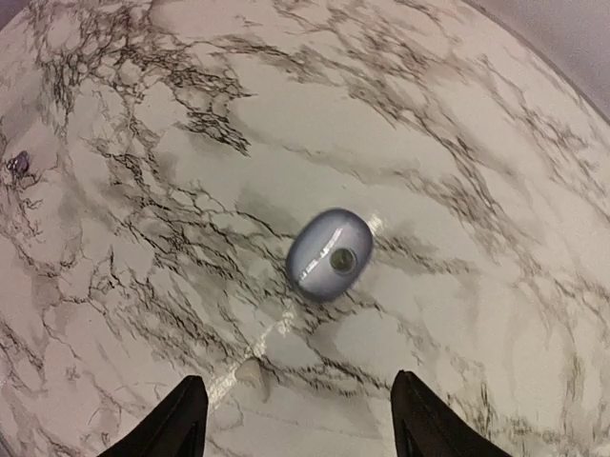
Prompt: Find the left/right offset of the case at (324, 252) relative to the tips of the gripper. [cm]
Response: 1.7 cm right

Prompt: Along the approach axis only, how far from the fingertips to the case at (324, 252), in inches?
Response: 4.5 in

